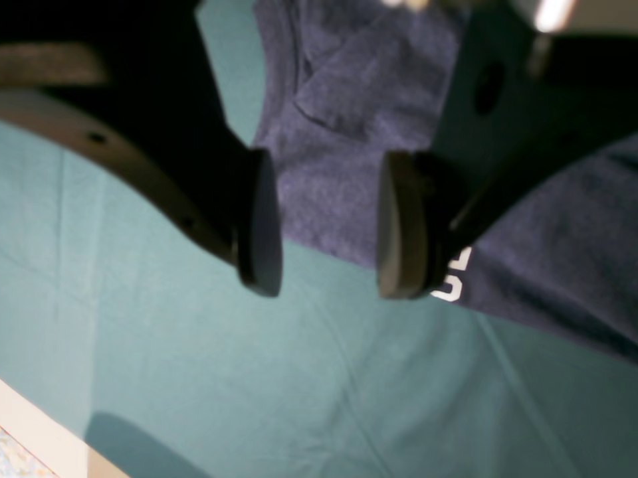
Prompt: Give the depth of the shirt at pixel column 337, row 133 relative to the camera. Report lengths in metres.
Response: ~0.25 metres

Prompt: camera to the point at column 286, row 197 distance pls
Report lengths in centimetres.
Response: ~29 centimetres

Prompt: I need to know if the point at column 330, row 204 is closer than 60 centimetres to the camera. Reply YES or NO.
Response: YES

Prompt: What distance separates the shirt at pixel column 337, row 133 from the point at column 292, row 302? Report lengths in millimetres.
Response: ~158 millimetres

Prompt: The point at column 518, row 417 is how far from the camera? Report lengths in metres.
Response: ~0.27 metres

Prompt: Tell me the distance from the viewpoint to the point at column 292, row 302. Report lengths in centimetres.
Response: ~33 centimetres

